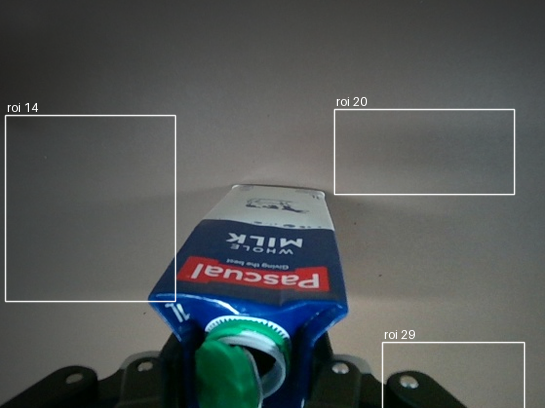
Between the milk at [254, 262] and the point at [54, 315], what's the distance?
29.5 cm
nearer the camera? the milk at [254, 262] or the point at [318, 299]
the point at [318, 299]
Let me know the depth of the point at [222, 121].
30.6 cm
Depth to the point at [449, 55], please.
28.6 cm
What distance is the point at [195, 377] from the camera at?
12.3 cm
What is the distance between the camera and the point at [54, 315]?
35.3 cm
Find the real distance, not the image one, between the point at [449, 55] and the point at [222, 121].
18.3 cm
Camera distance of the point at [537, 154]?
29.8 cm
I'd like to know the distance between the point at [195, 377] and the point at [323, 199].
18.9 cm
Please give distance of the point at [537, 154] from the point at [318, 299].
27.1 cm
